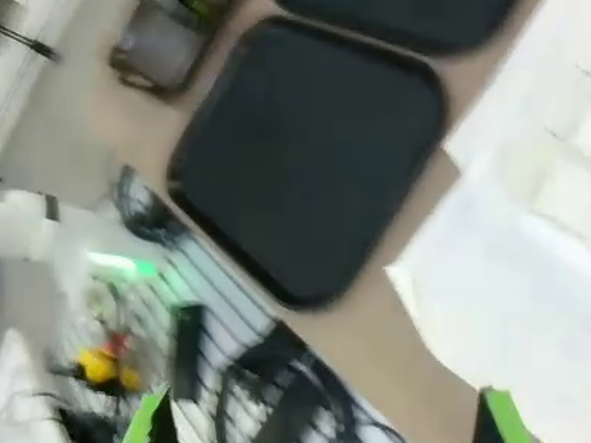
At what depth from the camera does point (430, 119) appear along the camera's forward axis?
48.3 centimetres

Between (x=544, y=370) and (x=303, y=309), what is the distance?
0.235 metres

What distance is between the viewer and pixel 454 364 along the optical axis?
36.7 cm

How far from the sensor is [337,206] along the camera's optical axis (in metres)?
0.524

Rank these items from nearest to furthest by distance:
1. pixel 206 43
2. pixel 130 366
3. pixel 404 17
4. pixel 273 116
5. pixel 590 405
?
pixel 590 405
pixel 404 17
pixel 273 116
pixel 206 43
pixel 130 366

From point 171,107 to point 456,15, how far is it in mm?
432

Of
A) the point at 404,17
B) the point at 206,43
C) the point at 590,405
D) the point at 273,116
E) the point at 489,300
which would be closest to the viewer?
the point at 590,405

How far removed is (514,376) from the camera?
0.352 m

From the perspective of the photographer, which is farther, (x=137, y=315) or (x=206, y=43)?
(x=137, y=315)

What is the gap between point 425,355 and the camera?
423mm

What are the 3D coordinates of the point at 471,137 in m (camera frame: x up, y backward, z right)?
(0.064, -0.398, 0.132)

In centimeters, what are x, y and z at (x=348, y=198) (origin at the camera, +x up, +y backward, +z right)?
(2.2, -51.9, 4.9)

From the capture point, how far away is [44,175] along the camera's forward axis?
3.170 metres

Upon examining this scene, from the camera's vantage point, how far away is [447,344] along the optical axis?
37.6cm

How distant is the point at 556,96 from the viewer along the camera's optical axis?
1.179ft

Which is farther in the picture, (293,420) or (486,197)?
(293,420)

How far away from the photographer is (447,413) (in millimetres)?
397

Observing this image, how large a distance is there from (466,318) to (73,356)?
0.753 meters

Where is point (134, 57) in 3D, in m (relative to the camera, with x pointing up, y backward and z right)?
(0.281, -0.885, -0.273)

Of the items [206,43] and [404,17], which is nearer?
[404,17]

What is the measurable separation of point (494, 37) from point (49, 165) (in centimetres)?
320.5

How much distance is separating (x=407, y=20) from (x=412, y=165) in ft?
0.539

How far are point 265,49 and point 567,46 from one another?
0.388m
